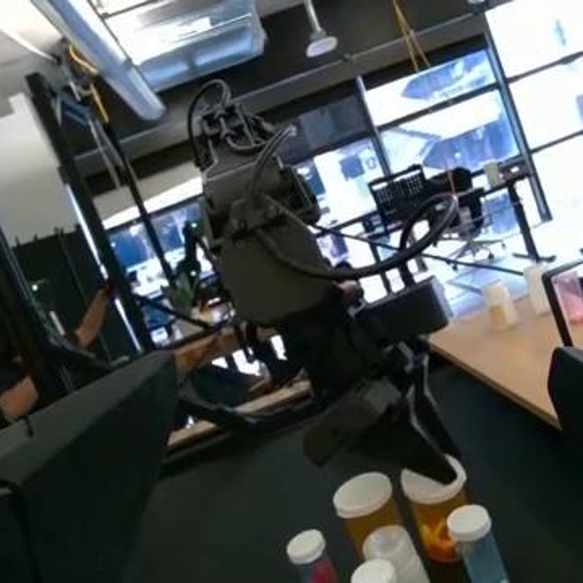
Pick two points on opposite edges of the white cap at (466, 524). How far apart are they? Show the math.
Physical size ≈ 2.5 cm
Opposite edges: (448, 531), (488, 517)
Size in the image = √((488 - 448)² + (531 - 517)²) = 42 px
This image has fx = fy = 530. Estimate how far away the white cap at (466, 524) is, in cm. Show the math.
Distance = focal length × physical size / size in the image = 530 × 2.5 / 42 = 31.5 cm
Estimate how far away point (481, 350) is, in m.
0.635
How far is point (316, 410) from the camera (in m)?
0.774
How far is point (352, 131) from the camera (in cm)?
388.1
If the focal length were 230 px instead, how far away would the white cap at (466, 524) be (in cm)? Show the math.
Distance = focal length × physical size / size in the image = 230 × 2.5 / 42 = 13.7 cm
